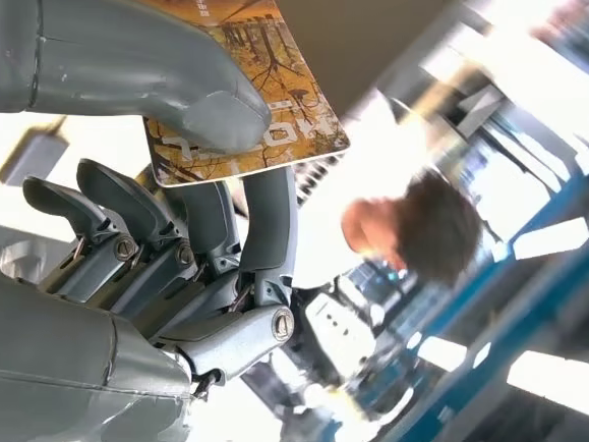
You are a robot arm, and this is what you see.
Which one is closer to the lens, the spot at pixel (35, 161) or the spot at pixel (352, 67), in this image? Reply in plain English.
Answer:
Out of the spot at pixel (35, 161) and the spot at pixel (352, 67), closest to the camera is the spot at pixel (352, 67).
Given the spot at pixel (316, 40) and the spot at pixel (37, 124), return the one farther from the camera. Reply in plain English.
Answer:
Checking the spot at pixel (316, 40) against the spot at pixel (37, 124), the farther from the camera turns out to be the spot at pixel (37, 124).
is the spot at pixel (130, 126) behind the spot at pixel (9, 143) depth-wise
Return a boolean.
Answer:
True
In this picture, how far from the camera is the spot at pixel (334, 7)? No need to be exact. Reply in plain English.
Answer:
The image puts the spot at pixel (334, 7) at a depth of 318 mm.
Any idea how far the spot at pixel (130, 126) is from the spot at pixel (352, 67)? No need to be exact. Reply in plain English.
Answer:
Straight-line distance, the spot at pixel (130, 126) to the spot at pixel (352, 67): 380 mm.
